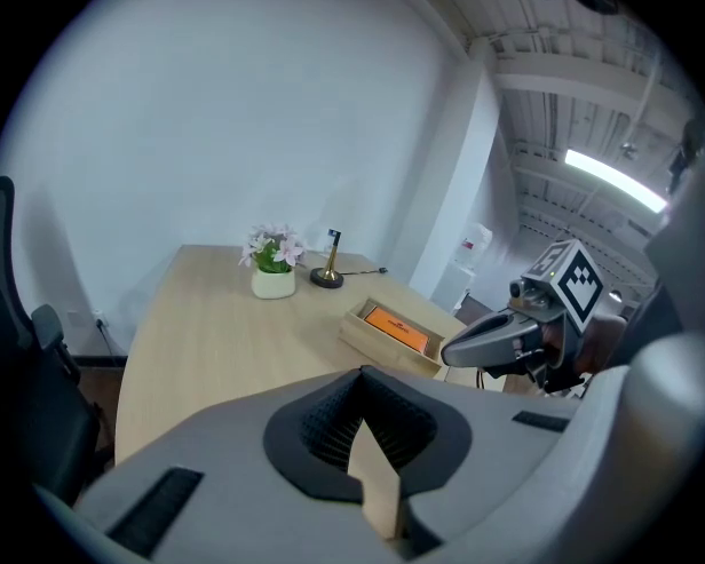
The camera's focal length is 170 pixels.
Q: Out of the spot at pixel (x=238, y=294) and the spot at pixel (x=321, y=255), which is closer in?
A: the spot at pixel (x=238, y=294)
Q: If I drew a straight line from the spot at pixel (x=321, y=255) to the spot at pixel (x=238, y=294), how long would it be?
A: approx. 539mm
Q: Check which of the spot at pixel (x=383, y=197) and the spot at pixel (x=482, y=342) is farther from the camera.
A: the spot at pixel (x=383, y=197)
